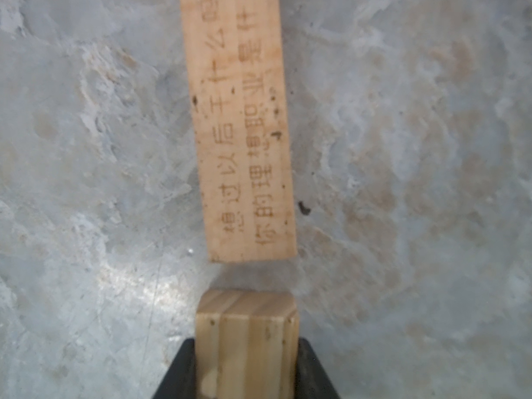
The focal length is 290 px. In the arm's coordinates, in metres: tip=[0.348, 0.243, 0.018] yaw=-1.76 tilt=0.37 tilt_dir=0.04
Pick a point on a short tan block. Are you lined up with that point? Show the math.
Short tan block: at (245, 323)
Spot straight below the gripper: (250, 355)
Gap right in the image ≈ -0.001 m
Gap up in the image ≈ 0.016 m
Image right, in the arm's axes = (cos(yaw), sin(yaw)) = (cos(-1.76), sin(-1.76)) = (-0.188, -0.982)
Image up, in the arm's axes = (-sin(yaw), cos(yaw)) = (0.982, -0.188)
Move = gap right × image right + gap up × image up = -0.001 × (-0.188, -0.982) + 0.016 × (0.982, -0.188) = (0.016, -0.002) m
New position = tip + move = (0.348, 0.243) + (0.016, -0.002) = (0.364, 0.241) m
Length of the move = √(0.016² + (-0.002)²) = 0.016 m
Lined up (within 0.02 m)? 0.016 < 0.02, so yes
